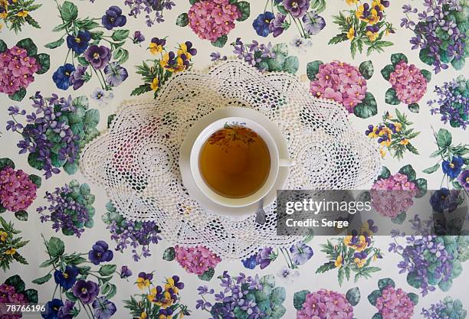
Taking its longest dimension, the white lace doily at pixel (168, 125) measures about 387 millimeters.
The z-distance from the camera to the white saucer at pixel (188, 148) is 894 millimeters.
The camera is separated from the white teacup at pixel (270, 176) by 875 millimeters.
